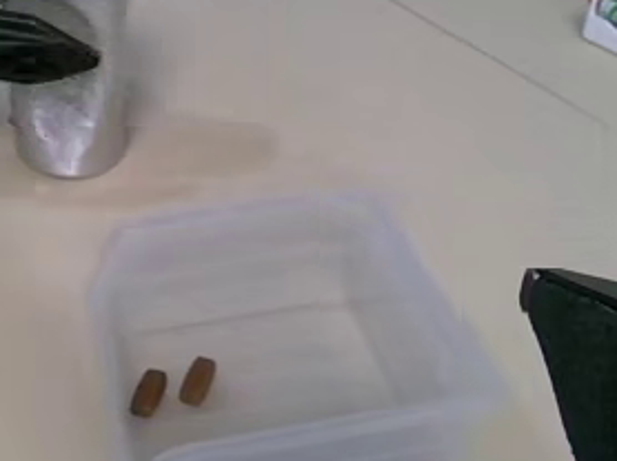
Which is farther away in this picture, the point at [123, 5] or the point at [549, 357]?
Answer: the point at [123, 5]
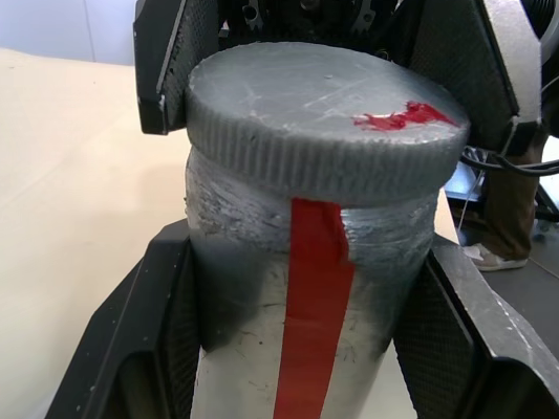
Which is farther away in this picture, the point at [411, 358] or the point at [236, 160]?
Answer: the point at [411, 358]
